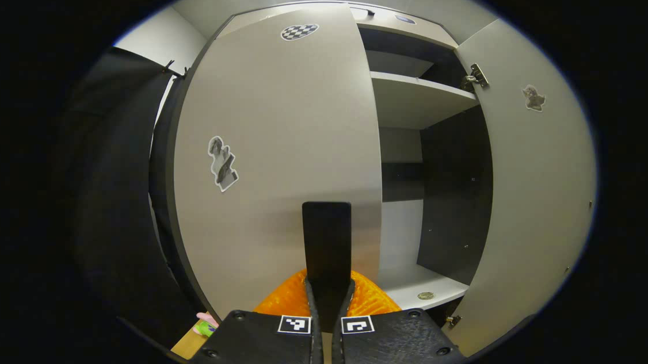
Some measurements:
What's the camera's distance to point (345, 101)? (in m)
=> 0.190
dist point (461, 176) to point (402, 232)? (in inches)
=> 10.5
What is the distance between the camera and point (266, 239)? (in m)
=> 0.185
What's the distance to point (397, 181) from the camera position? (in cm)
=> 49.2
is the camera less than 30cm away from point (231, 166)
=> yes
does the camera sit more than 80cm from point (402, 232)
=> no
